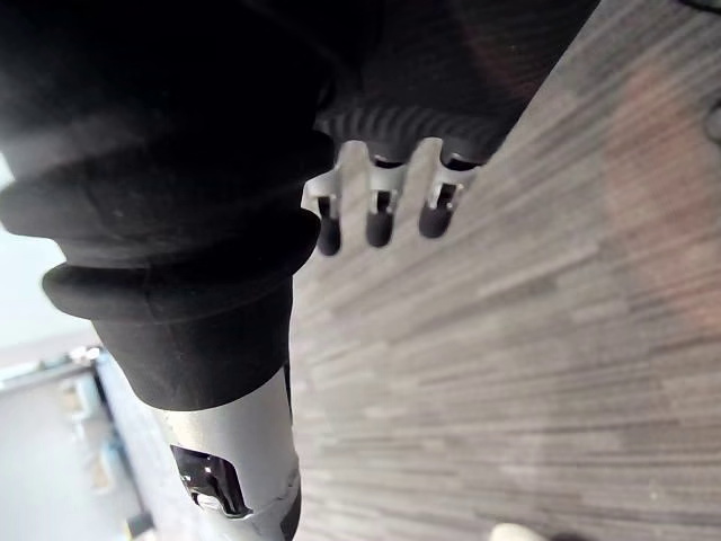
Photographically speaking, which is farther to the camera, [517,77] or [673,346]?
[673,346]

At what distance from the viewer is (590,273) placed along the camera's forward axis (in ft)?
1.712

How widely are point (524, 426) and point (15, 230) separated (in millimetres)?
776

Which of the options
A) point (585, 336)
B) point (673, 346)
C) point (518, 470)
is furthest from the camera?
point (518, 470)

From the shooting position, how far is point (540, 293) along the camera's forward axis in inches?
22.94

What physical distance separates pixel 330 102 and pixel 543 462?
2.588 ft

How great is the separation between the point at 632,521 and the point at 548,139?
0.640 metres

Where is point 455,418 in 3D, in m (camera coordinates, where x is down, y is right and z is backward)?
(0.309, 0.241, -0.775)

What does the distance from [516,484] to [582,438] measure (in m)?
0.194

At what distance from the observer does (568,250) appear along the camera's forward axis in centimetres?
53.7

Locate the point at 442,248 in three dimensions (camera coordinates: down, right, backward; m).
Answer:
(-0.075, 0.191, -0.703)

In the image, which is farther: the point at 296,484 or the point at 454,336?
the point at 454,336

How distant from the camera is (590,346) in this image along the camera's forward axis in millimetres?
544

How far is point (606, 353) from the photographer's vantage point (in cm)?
53.0

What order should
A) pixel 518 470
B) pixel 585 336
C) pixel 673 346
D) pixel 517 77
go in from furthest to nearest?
pixel 518 470, pixel 585 336, pixel 673 346, pixel 517 77

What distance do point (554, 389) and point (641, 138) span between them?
0.414m

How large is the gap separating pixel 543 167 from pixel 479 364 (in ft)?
1.282

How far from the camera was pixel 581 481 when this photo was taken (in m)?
0.598

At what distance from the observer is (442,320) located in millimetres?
743

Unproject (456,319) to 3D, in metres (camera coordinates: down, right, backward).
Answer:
(0.075, 0.225, -0.715)

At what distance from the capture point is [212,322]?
0.054 meters

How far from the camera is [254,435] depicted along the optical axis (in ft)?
0.219

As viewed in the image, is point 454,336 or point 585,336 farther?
point 454,336
